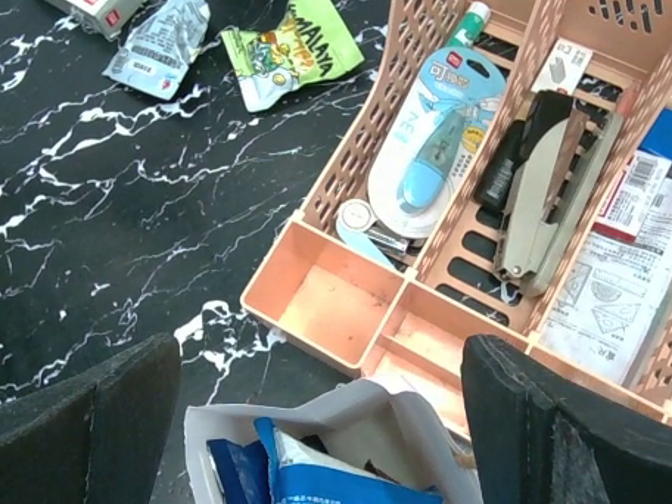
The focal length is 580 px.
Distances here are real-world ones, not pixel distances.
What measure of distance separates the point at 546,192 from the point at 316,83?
0.215 m

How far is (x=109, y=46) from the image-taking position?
1.762 feet

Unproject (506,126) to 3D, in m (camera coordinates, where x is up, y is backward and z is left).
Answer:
(0.089, -0.409, -0.120)

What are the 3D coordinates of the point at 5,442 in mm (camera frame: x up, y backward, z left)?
(-25, -75, 43)

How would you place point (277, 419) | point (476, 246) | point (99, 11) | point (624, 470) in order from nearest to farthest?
point (624, 470)
point (277, 419)
point (476, 246)
point (99, 11)

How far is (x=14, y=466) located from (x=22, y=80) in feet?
1.818

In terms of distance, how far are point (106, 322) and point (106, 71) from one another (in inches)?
8.93

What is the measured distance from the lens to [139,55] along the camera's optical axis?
50.4 centimetres

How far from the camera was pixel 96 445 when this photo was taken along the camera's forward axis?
3.76 inches

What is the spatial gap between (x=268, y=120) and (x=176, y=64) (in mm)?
90

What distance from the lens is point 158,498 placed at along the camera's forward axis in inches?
15.82

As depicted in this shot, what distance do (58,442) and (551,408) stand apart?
0.075 meters

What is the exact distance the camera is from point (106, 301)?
45.6 centimetres

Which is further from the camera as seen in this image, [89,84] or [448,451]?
[89,84]

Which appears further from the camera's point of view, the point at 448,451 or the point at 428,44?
the point at 428,44

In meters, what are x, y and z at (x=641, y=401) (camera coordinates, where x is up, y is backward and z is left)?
(-0.081, -0.304, -0.166)

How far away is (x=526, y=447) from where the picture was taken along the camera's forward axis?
98mm

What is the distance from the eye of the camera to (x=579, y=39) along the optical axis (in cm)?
45.4

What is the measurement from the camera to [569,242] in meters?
0.388

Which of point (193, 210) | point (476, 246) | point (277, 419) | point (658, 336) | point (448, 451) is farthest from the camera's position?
point (193, 210)

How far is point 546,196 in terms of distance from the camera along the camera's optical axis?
403mm

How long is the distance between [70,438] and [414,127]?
0.383 metres

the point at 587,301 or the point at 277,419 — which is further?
the point at 587,301
